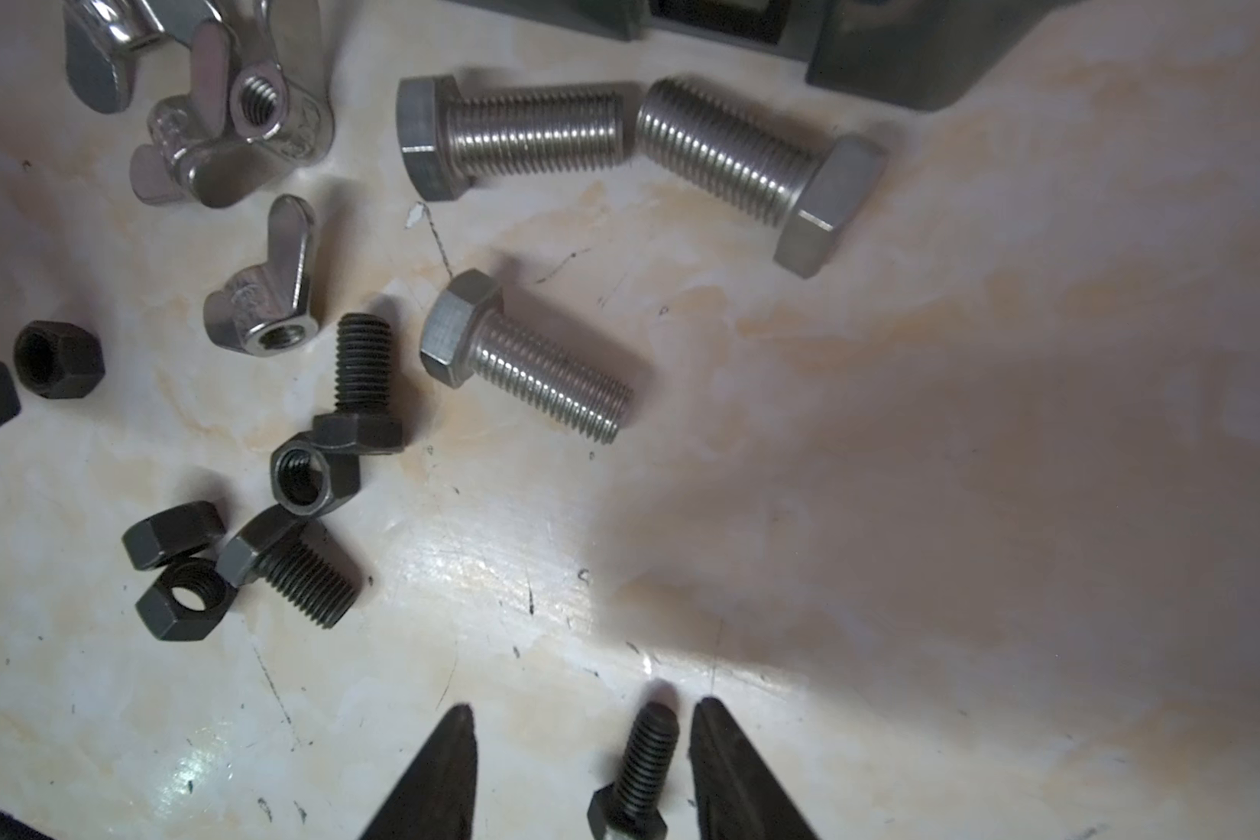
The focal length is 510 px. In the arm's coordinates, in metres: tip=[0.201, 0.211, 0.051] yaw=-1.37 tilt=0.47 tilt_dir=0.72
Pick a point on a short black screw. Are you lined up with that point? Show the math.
Short black screw: at (636, 793)
Where the gripper would land: (632, 640)
Gap right in the picture: about 0.003 m
Gap up in the picture: about -0.033 m
Picture right, in the arm's axes = (cos(yaw), sin(yaw)) = (cos(-1.37), sin(-1.37)) = (0.199, -0.980)
Picture up, in the arm's axes = (-sin(yaw), cos(yaw)) = (0.980, 0.199)
Move = gap right * picture right + gap up * picture up = 0.003 * (0.199, -0.980) + (-0.033) * (0.980, 0.199) = (-0.032, -0.010) m
Goal = tip + move = (0.201, 0.211) + (-0.032, -0.010) = (0.169, 0.201) m
Distance to move = sqrt((-0.032)^2 + (-0.010)^2) = 0.034 m
Lined up (within 0.02 m)? 0.034 >= 0.02, so no
